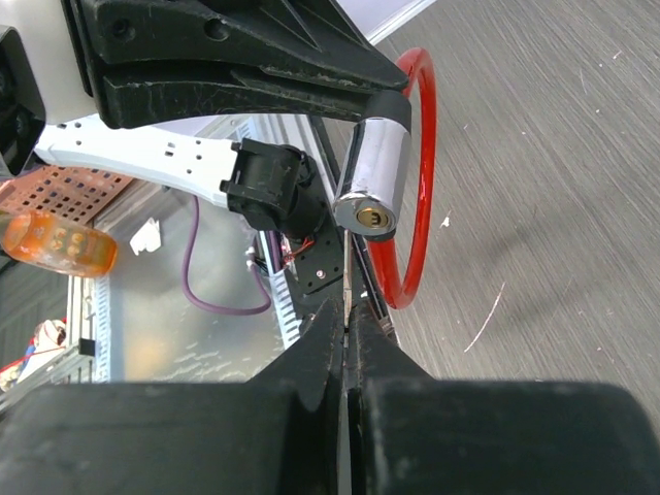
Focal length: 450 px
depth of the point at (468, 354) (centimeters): 42.8
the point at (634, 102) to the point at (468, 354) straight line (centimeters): 29.6
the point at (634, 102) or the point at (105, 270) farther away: point at (105, 270)
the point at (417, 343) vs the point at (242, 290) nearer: point at (417, 343)
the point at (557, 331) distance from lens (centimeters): 39.1
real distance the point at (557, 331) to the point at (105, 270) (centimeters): 74.6
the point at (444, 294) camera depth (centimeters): 46.3
